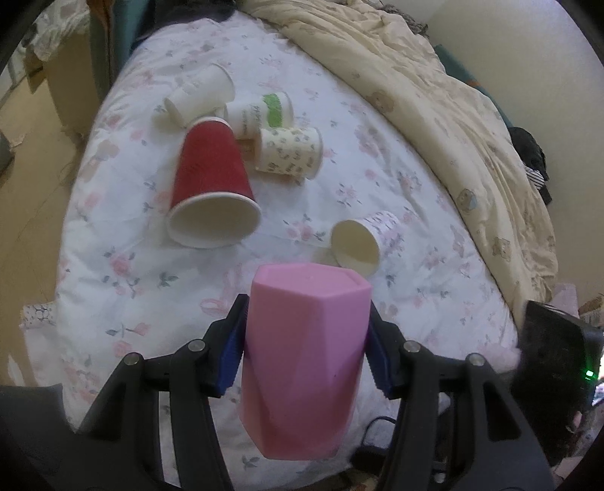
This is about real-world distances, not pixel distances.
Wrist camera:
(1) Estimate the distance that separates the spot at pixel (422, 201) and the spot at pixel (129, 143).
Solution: 483 millimetres
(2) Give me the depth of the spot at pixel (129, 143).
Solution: 207 millimetres
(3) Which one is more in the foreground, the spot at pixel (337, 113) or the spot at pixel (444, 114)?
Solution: the spot at pixel (337, 113)
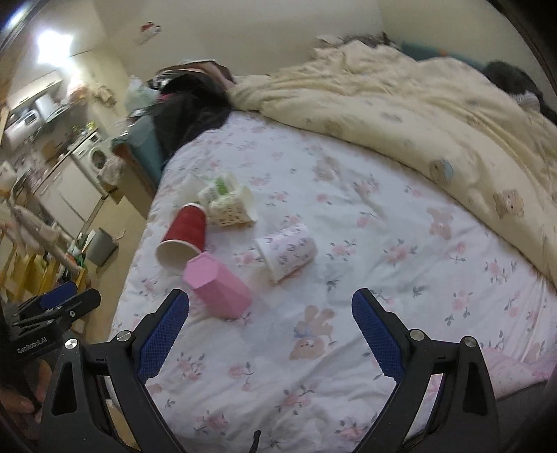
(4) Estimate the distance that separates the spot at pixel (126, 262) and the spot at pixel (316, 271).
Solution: 1409 millimetres
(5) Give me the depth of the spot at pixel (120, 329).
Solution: 292 millimetres
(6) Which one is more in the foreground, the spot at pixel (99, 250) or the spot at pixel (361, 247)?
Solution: the spot at pixel (361, 247)
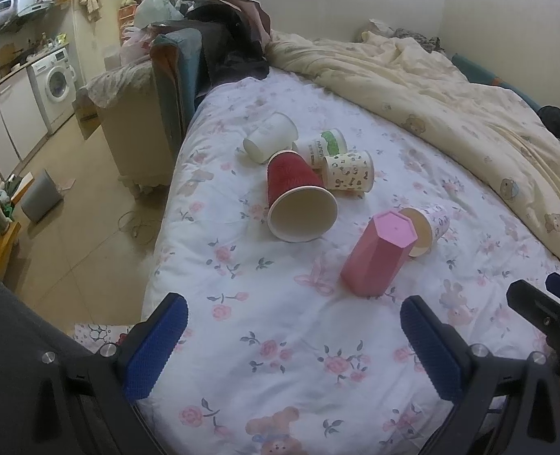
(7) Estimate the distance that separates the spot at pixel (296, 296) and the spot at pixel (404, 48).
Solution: 1326 millimetres
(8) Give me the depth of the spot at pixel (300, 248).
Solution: 327 millimetres
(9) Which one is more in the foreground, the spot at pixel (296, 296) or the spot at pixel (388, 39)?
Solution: the spot at pixel (296, 296)
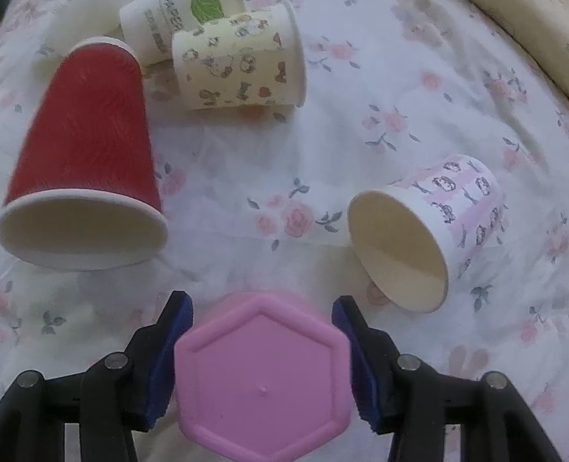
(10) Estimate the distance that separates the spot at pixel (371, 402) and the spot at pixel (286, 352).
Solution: 27 millimetres
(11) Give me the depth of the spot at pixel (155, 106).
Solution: 194 millimetres
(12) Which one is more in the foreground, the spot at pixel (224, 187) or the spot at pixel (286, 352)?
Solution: the spot at pixel (286, 352)
